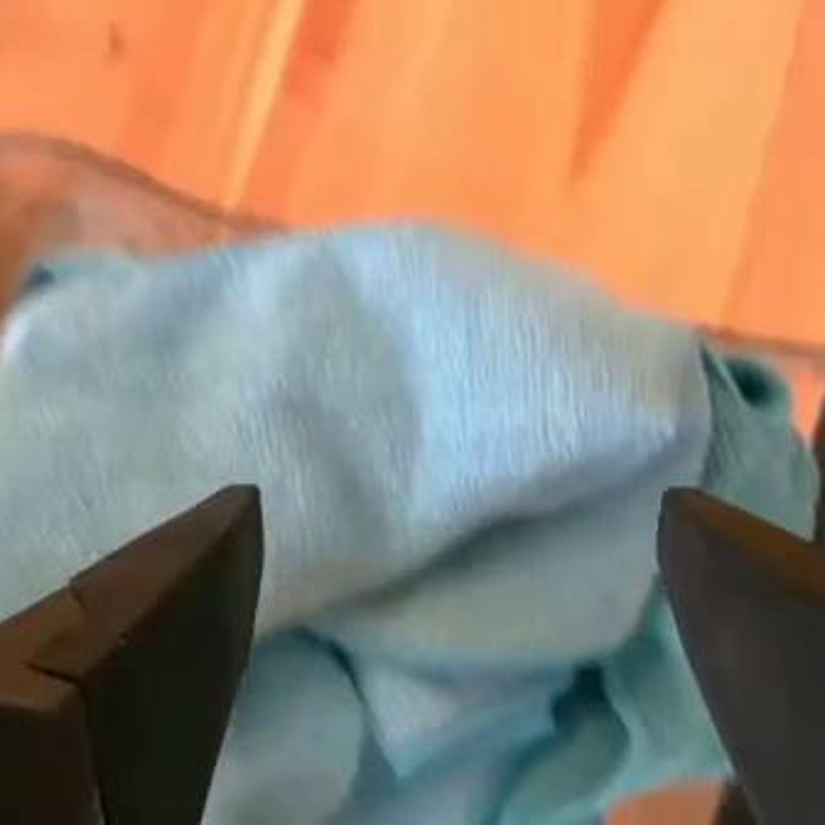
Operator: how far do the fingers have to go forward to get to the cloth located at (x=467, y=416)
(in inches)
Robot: Roughly 1.8 inches.
